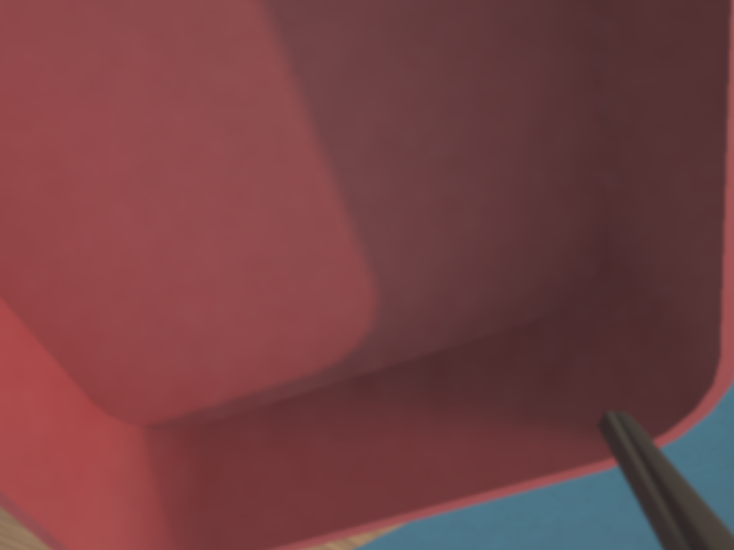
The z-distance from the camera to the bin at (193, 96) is 18.1 cm.
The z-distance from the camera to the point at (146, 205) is 20.0 cm.
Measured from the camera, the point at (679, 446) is 186.0 cm away.
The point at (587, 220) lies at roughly 24.0 cm from the camera.
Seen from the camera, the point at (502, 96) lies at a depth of 20.3 cm.
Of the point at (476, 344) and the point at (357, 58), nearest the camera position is the point at (357, 58).
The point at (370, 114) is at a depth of 19.7 cm.
